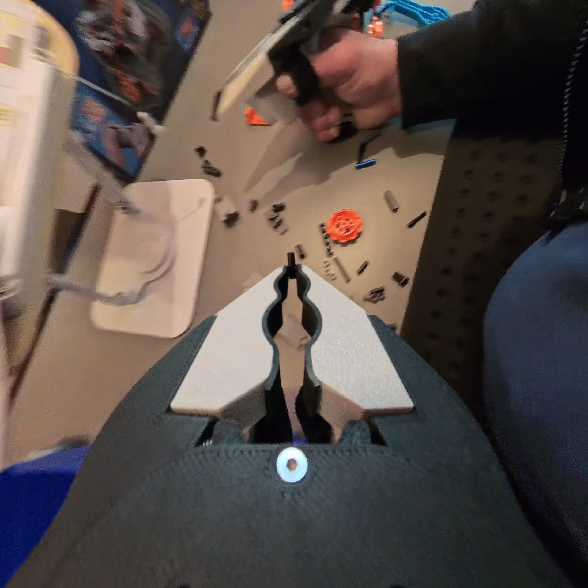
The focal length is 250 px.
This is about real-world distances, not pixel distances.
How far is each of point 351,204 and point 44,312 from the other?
49.3cm

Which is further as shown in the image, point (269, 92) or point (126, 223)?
point (126, 223)

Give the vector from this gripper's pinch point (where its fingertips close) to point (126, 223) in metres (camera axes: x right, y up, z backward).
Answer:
(-0.253, 0.092, -0.221)

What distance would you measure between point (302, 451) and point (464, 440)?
0.124 ft

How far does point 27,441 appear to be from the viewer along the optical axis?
35.2 cm

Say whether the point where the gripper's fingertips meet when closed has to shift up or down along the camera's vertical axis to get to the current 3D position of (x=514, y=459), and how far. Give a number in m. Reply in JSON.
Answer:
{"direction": "down", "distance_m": 0.118}

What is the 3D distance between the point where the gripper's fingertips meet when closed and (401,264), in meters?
0.17

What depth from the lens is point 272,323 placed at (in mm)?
101

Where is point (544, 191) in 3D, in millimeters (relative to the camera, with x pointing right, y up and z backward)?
(234, 96, -231)

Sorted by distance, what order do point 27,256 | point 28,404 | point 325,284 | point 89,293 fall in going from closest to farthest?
1. point 325,284
2. point 27,256
3. point 89,293
4. point 28,404

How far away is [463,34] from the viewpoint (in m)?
0.21

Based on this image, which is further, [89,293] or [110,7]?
[110,7]

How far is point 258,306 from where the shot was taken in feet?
0.33

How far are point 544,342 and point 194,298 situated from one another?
0.33 metres

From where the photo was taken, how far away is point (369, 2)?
24.3cm

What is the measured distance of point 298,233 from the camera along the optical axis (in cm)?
30.8

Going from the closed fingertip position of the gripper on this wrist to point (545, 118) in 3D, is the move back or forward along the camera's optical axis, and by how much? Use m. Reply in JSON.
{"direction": "forward", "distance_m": 0.090}

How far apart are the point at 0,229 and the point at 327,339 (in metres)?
0.23

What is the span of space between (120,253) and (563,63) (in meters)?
0.52

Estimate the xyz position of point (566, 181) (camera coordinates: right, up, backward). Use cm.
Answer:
(18.5, 7.7, -16.8)

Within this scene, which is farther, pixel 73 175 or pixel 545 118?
pixel 73 175

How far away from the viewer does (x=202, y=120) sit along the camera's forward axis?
0.38 m

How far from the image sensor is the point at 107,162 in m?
0.35

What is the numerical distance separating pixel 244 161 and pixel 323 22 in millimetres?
174

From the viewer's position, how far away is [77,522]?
4.5 centimetres

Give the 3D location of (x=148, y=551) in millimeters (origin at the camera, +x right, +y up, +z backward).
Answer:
(-23, -41, -39)

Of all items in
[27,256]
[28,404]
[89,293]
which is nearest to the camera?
[27,256]
